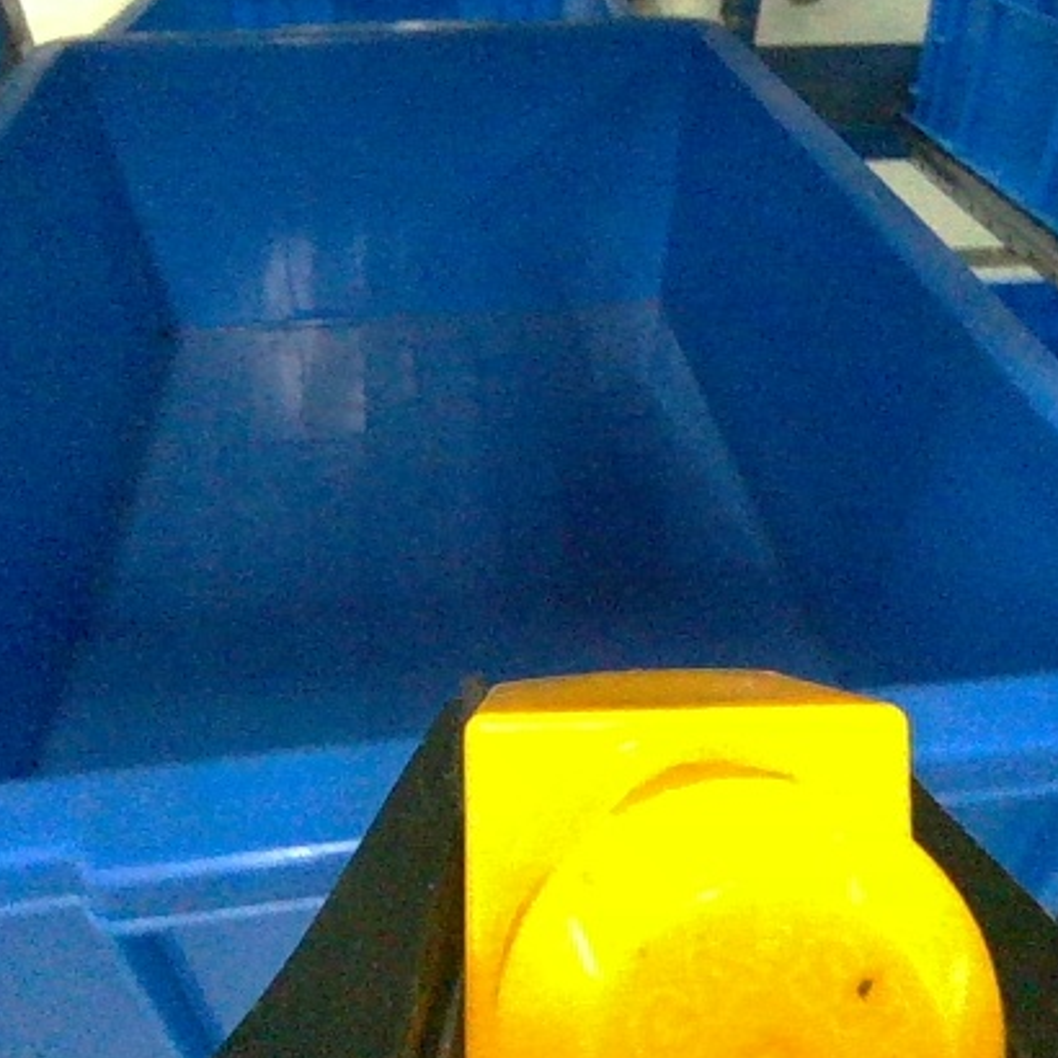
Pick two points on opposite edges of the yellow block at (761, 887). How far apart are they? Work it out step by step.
True span ≈ 3.1 cm
Opposite edges: (468, 887), (953, 887)
Apparent span = 953 − 468 = 485 px
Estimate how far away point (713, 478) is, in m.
0.53
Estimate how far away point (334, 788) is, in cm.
17.8
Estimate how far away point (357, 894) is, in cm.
6.8
